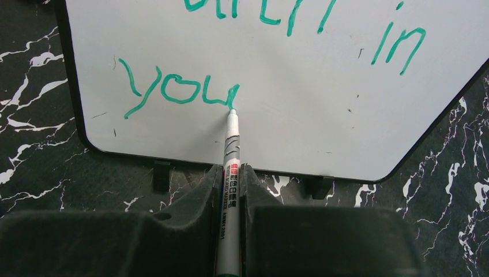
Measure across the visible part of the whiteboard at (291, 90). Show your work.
Actual size: about 29.0 cm
Edges: (79, 90), (460, 90)
Size in pixels = 460 - 79 = 381 px
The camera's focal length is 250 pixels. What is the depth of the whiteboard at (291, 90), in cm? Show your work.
Depth = focal length * actual size / size in pixels = 250 * 29.0 / 381 = 19.0 cm
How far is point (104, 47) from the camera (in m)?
0.155
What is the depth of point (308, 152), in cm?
23.0
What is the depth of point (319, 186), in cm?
25.6
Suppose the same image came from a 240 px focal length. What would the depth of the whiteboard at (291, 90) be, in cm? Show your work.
Depth = focal length * actual size / size in pixels = 240 * 29.0 / 381 = 18.3 cm
